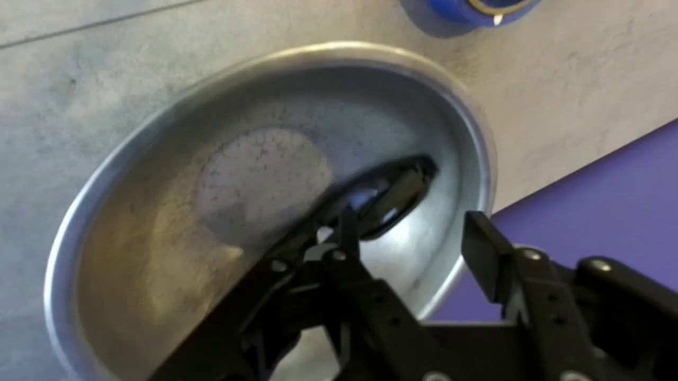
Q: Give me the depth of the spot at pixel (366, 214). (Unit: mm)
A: 232
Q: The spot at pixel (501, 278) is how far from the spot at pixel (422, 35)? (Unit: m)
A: 0.154
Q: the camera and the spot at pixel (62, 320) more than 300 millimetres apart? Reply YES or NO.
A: NO
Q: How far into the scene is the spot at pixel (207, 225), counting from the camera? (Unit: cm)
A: 22.1
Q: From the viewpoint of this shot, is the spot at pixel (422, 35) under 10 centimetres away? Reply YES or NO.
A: NO
